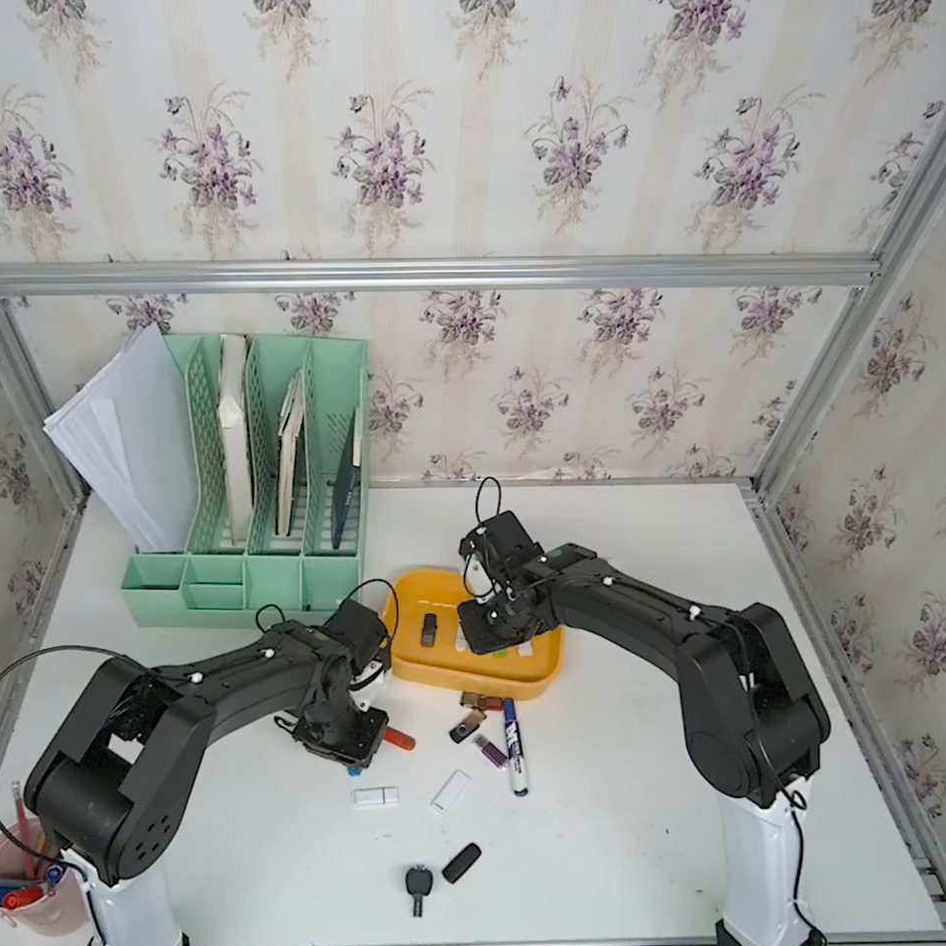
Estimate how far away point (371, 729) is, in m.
0.83
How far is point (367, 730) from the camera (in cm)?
83.3
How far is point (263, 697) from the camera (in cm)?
60.2
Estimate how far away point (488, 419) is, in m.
1.19
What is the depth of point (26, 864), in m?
0.77
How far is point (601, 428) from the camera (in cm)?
120.6
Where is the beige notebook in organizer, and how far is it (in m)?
(292, 412), 1.027 m
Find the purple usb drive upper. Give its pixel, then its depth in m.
(487, 749), 0.927 m
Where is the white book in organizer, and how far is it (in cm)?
(239, 490), 104.4 cm
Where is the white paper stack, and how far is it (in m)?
(126, 428), 0.965 m
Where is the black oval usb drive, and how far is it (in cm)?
(462, 861), 83.5 cm
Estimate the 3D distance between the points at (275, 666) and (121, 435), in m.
0.50
